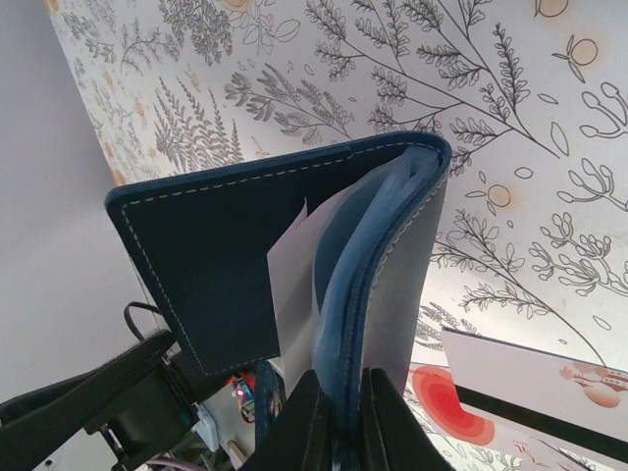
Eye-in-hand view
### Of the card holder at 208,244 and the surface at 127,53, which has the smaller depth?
card holder at 208,244

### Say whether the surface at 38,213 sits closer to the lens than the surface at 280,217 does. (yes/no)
No.

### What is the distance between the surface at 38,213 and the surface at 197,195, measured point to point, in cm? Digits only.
60.5

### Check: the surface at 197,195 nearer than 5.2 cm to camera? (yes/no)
No.

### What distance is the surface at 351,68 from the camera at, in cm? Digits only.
18.0

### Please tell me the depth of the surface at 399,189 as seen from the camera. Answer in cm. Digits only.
8.9

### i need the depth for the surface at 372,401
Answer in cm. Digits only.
7.2

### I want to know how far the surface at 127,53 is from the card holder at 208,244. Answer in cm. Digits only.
31.3

